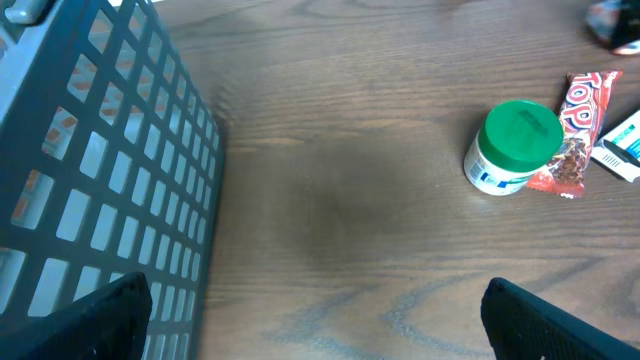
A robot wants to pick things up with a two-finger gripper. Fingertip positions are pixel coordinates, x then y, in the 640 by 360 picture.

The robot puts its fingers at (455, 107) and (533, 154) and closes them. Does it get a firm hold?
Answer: No

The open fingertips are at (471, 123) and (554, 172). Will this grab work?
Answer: Yes

